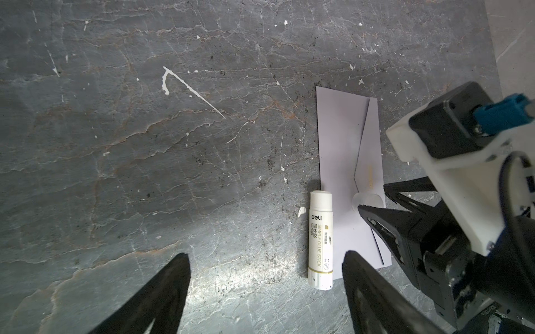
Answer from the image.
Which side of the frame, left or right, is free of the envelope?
left
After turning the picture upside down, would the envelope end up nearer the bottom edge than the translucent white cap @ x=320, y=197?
yes
